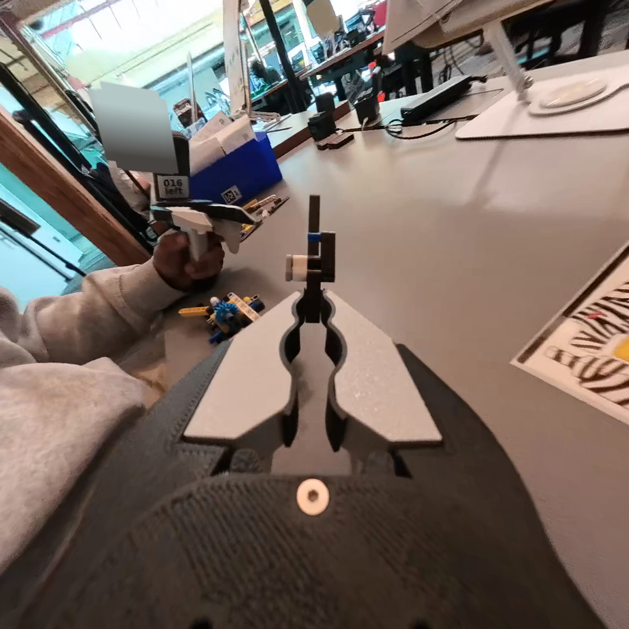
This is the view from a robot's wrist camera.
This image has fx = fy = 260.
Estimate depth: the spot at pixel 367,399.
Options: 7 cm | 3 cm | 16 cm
7 cm
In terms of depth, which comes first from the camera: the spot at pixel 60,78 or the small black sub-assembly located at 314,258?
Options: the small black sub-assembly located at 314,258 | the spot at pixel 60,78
the small black sub-assembly located at 314,258
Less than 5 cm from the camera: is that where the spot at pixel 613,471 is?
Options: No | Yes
No
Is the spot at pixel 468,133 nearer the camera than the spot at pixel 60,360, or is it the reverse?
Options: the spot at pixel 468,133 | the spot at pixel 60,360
the spot at pixel 60,360
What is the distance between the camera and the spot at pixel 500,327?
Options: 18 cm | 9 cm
18 cm
